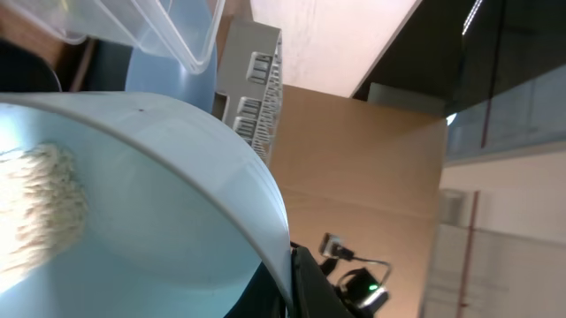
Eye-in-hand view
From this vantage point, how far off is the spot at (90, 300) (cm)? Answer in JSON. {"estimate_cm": 12}
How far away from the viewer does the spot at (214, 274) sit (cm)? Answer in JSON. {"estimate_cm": 14}
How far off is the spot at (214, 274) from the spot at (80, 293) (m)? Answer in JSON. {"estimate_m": 0.05}
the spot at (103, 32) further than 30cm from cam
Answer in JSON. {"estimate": false}
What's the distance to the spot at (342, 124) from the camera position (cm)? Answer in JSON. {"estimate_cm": 114}
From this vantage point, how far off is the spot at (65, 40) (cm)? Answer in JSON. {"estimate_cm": 20}
